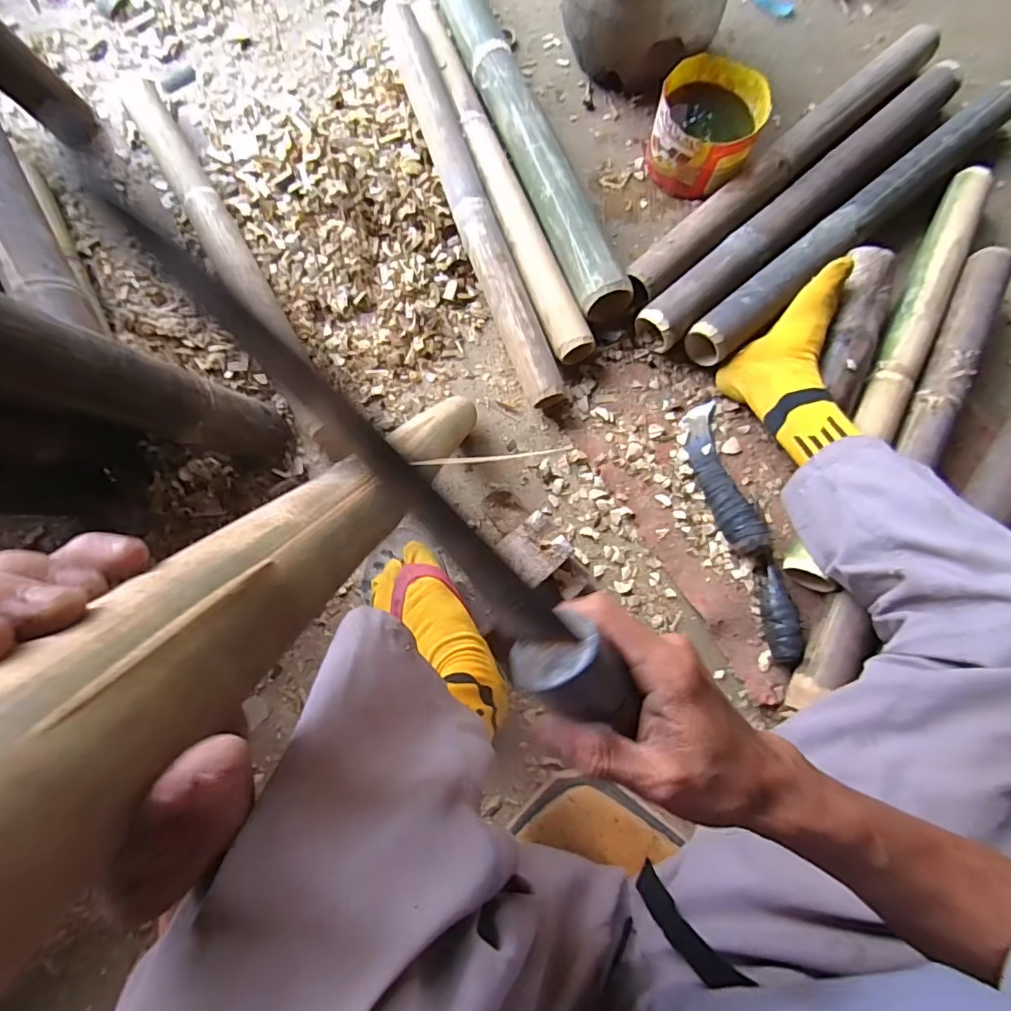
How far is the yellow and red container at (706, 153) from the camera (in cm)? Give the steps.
Edges: (732, 59), (672, 197)
Real span ≈ 22.0 cm
Span in pixels = sqrt((732 - 672)^2 + (197 - 59)^2) = 150 px
Focal length ≈ 520 px
Distance = focal length * real span / span in pixels = 520 * 22.0 / 150 = 76.3 cm
